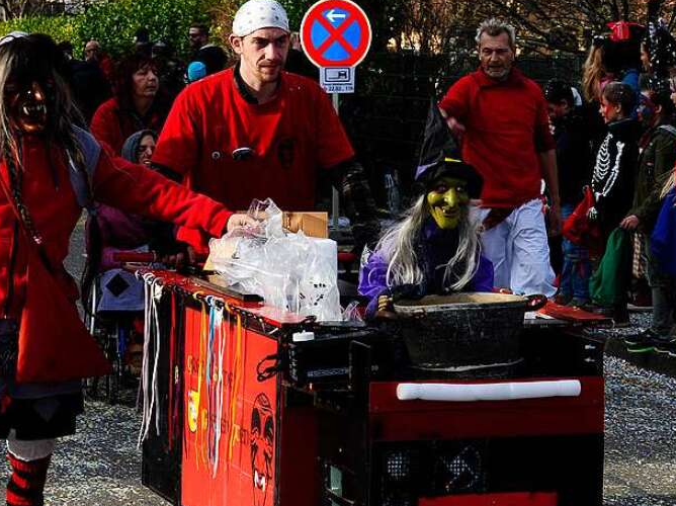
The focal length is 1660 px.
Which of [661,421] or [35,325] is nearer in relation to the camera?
[35,325]

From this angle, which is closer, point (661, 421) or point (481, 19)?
point (661, 421)

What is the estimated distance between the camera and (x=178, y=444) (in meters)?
5.53

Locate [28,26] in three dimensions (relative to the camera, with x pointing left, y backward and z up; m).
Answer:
(7.23, -38.95, 5.29)

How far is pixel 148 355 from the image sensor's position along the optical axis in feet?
18.7

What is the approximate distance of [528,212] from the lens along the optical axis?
990 cm

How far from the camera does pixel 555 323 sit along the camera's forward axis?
4.73 m

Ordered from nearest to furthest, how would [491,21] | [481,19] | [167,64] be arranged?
1. [491,21]
2. [167,64]
3. [481,19]

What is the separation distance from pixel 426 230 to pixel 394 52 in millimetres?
13900

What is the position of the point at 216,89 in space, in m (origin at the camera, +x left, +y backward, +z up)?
(0.48, -6.54, 0.64)

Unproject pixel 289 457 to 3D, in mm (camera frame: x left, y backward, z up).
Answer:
(134, -4628, -571)

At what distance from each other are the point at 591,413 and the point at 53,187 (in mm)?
2076

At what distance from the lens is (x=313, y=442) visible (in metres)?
4.64

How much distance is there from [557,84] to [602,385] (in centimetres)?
790

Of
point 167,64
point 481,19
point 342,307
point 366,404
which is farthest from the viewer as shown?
point 481,19

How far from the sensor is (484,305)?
4.53 meters

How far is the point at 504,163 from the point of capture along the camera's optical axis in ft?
32.1

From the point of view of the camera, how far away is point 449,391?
14.4 feet

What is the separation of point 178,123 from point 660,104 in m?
5.15

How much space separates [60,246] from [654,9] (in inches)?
361

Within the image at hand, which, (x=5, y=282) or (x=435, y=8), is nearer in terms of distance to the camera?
(x=5, y=282)

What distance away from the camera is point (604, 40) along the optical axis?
1197cm

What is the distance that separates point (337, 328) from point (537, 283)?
17.2ft
